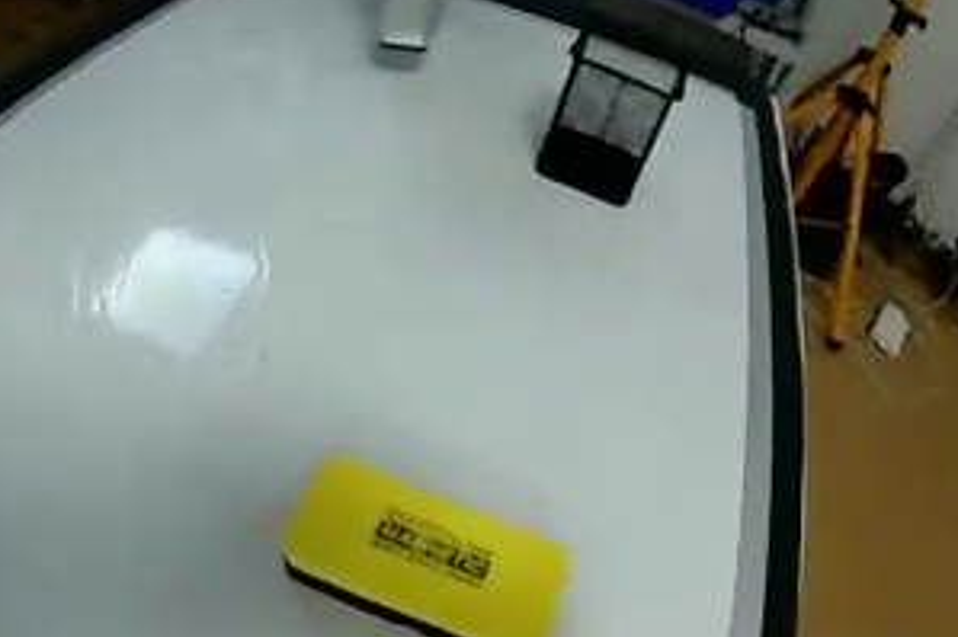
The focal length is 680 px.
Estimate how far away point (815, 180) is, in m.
1.776
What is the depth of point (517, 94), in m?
0.531
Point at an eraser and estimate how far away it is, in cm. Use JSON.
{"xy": [427, 555], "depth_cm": 25.7}
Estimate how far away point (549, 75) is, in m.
0.568
